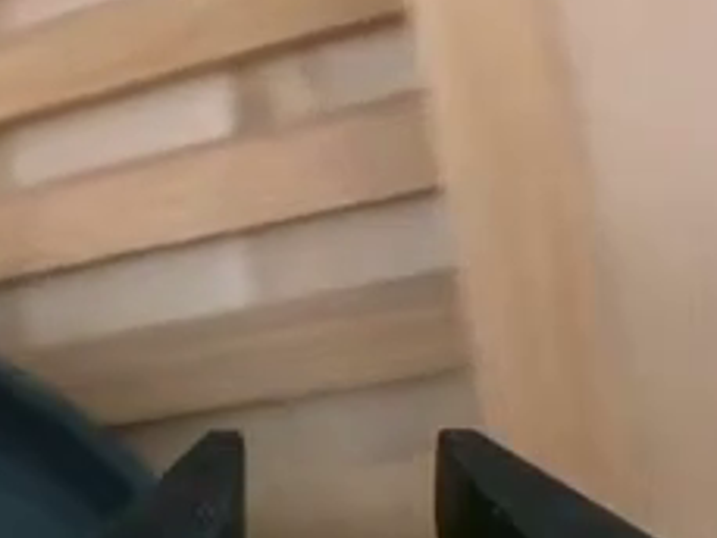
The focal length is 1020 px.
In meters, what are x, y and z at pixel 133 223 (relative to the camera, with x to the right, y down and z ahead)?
(-0.037, -0.007, 0.163)

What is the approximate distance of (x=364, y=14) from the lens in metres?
0.15

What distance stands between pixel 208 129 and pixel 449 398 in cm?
5.7

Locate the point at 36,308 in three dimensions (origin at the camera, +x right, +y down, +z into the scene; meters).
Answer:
(-0.055, 0.007, 0.169)

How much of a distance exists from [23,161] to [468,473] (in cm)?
10.9

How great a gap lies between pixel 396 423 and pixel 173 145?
0.06 meters

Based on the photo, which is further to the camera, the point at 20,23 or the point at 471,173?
the point at 20,23

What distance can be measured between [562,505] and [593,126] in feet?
0.25

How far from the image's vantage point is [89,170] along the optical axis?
0.544ft

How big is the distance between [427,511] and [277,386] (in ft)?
0.10

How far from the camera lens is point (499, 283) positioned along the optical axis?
0.14 metres

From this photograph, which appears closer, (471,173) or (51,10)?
(471,173)

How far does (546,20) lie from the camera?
0.15m

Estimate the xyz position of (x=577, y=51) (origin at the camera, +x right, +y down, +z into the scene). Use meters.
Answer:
(0.031, -0.031, 0.149)

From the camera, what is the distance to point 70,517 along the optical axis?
146 millimetres

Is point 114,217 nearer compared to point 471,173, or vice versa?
point 471,173

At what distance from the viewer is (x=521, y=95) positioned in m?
0.14

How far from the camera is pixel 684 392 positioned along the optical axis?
0.14 m

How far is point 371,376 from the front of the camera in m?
0.15

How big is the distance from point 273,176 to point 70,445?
0.05 metres

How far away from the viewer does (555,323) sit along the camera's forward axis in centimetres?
13.8
